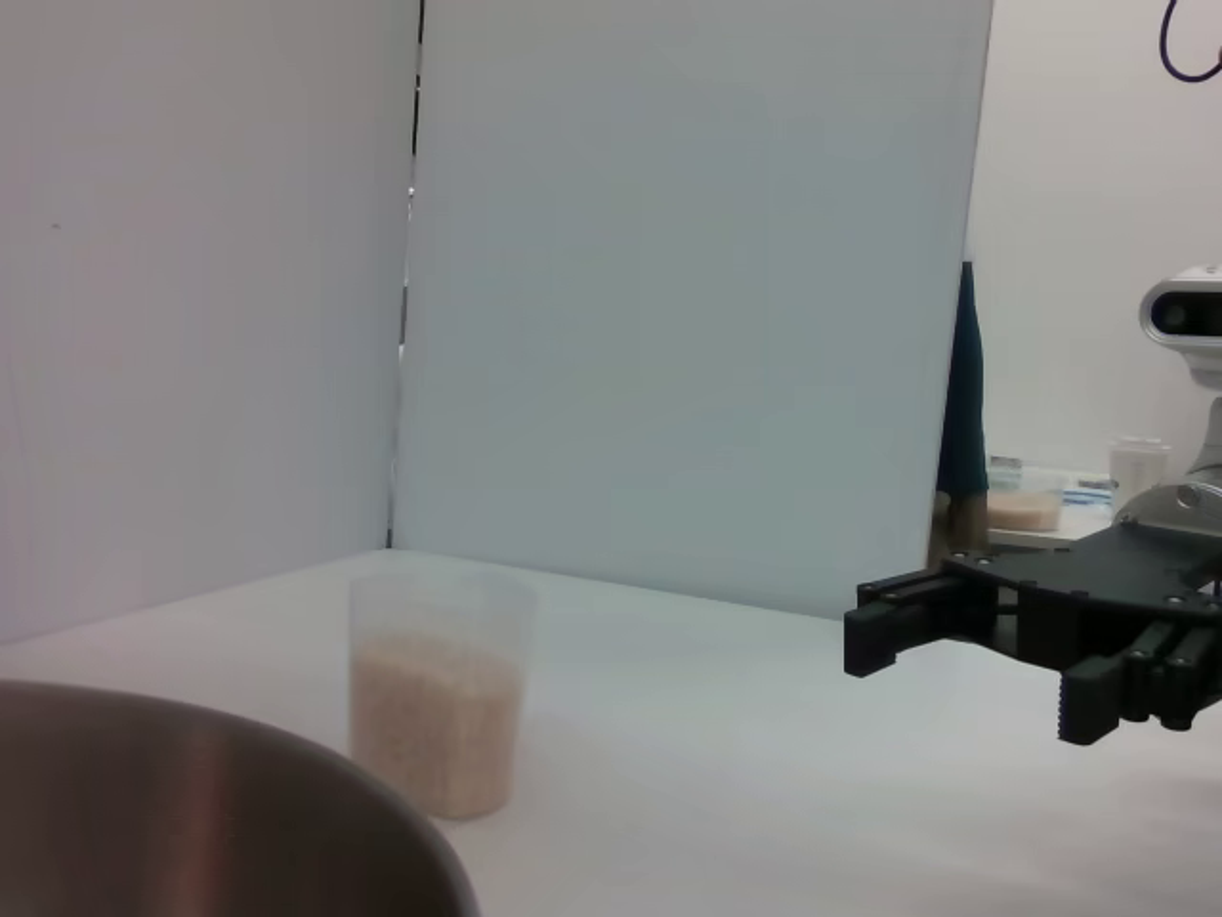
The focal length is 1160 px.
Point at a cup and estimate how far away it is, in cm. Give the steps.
Location: (440, 644)
Edges: (350, 695), (522, 695)
Apparent span = 522 - 350 = 172 px
Actual span ≈ 6.1 cm
Depth = focal length × actual span / apparent span = 1160 × 6.1 / 172 = 41.1 cm
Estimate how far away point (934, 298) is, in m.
0.740
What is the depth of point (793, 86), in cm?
75.7
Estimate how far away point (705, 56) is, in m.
0.775
